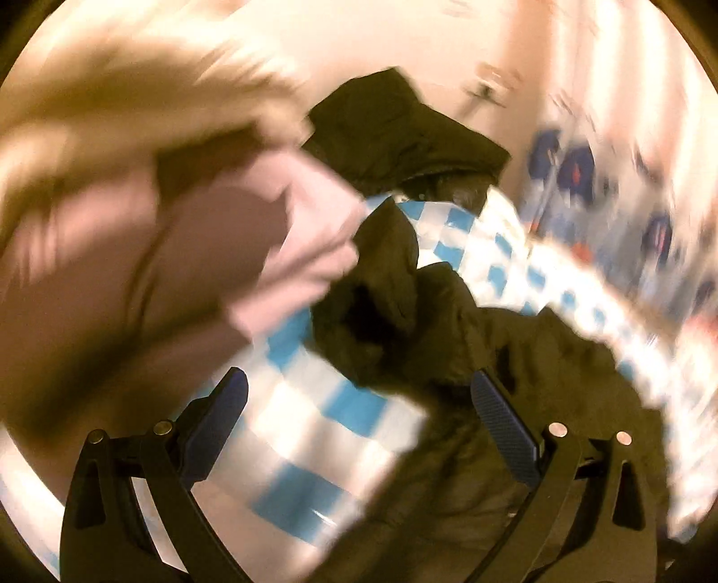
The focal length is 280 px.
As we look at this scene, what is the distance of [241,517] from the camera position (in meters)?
0.15

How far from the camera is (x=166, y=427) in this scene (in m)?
0.06

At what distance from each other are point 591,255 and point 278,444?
47.08 inches

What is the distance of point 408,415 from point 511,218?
0.64 metres

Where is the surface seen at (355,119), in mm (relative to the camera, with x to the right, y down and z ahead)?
(-4, -370, 504)

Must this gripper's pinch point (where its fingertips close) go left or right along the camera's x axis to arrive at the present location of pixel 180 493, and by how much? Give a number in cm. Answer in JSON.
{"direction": "left", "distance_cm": 3.9}

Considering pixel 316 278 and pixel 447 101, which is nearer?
pixel 316 278

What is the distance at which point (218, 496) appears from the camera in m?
0.15

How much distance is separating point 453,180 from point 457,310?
0.46 meters

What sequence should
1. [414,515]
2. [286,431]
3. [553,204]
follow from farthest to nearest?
[553,204] → [286,431] → [414,515]

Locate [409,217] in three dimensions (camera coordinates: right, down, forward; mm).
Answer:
(116, -168, 584)

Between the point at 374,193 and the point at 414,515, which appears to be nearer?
the point at 414,515

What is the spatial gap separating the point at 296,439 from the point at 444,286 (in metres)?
0.22

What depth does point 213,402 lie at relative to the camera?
3.07 inches

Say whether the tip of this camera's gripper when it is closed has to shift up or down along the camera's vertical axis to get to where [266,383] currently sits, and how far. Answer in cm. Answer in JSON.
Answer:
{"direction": "down", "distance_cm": 4.2}

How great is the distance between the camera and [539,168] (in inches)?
26.42

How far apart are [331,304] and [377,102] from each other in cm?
52.4

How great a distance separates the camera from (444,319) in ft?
0.87

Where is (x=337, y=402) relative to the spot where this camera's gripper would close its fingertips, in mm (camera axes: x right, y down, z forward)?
(-19, 71, 125)

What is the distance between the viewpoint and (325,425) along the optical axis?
232 millimetres

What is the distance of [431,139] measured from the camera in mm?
577

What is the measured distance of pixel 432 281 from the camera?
12.60 inches

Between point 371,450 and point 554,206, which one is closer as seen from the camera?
point 371,450

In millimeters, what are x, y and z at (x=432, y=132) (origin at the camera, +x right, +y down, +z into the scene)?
(186, -398, 576)

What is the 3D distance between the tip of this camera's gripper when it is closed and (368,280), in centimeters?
9.6

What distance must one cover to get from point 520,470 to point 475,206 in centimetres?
63.6

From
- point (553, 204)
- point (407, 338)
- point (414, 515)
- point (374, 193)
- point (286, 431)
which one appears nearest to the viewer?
point (414, 515)
